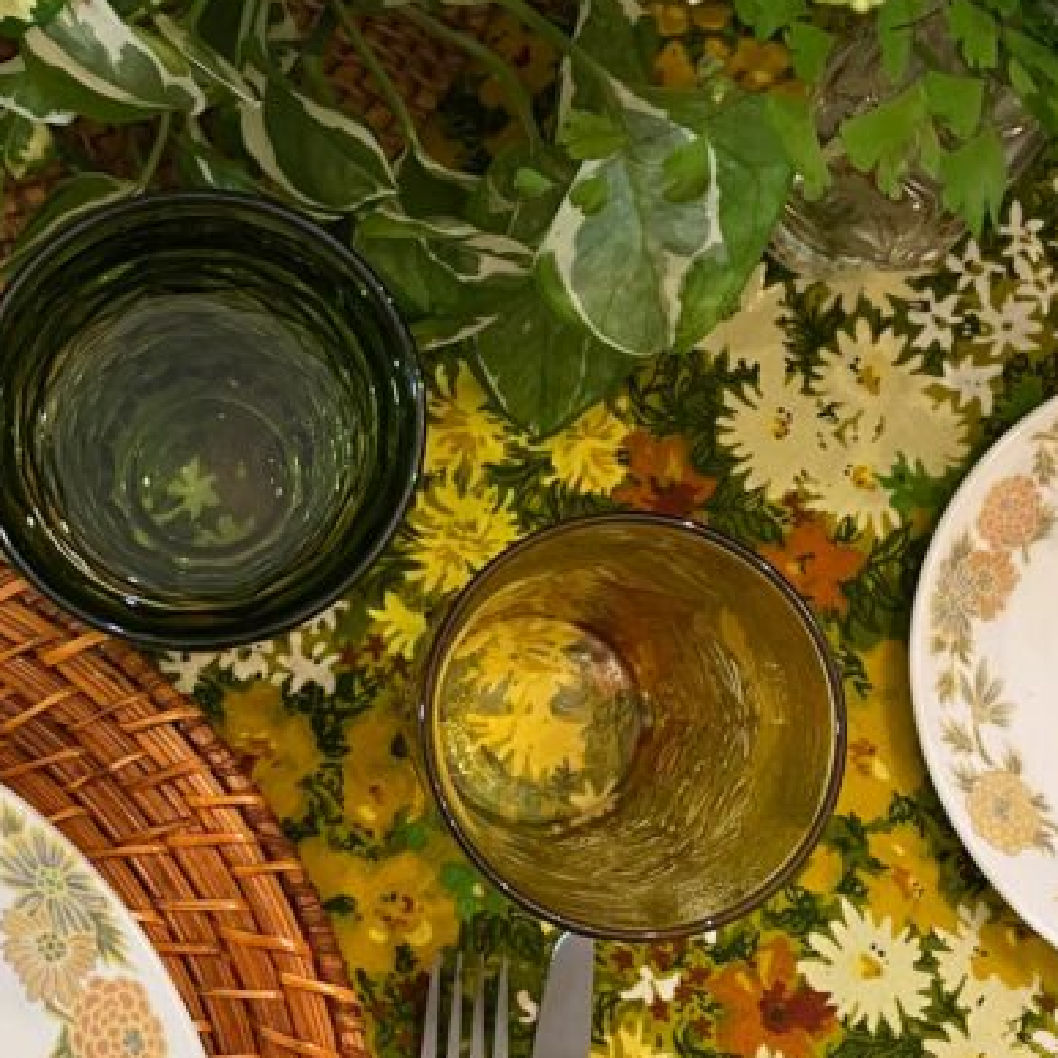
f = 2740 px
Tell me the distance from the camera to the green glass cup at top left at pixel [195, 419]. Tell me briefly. It's roughly 63.8 centimetres from the lens.
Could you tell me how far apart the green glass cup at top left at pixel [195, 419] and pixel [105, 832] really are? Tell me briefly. About 9.7 centimetres.
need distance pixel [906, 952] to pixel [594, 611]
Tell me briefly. It's about 11.2 centimetres.
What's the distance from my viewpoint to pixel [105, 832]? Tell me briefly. Around 61.3 centimetres.
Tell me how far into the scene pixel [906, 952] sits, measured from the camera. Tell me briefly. Estimated at 65.6 centimetres.
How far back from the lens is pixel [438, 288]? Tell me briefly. Roughly 59.7 centimetres from the viewpoint.
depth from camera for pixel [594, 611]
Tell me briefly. That's 64.8 centimetres.
